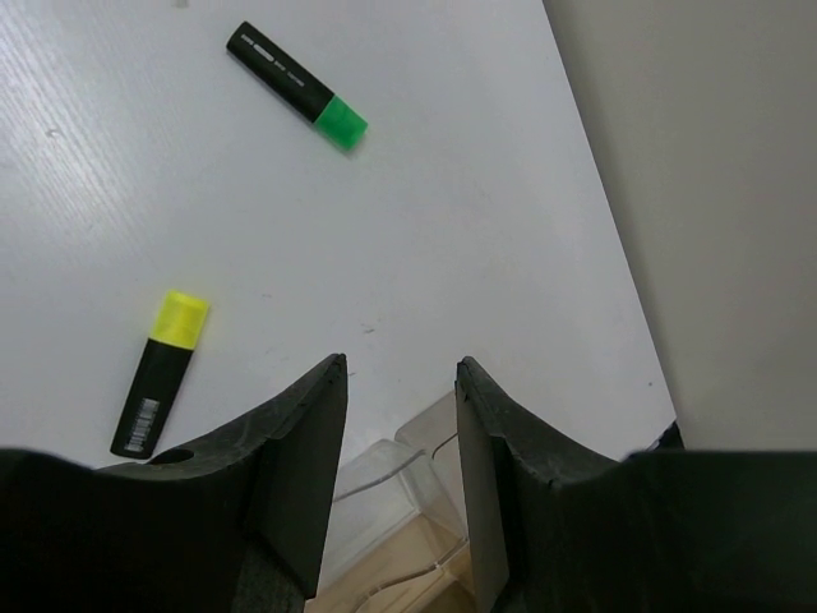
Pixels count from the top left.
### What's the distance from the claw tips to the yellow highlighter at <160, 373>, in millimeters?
220

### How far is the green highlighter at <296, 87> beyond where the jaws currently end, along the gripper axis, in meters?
0.251

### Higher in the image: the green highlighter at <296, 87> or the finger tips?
the green highlighter at <296, 87>

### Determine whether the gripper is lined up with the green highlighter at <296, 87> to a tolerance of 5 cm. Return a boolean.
false

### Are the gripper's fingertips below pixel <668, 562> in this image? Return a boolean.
false

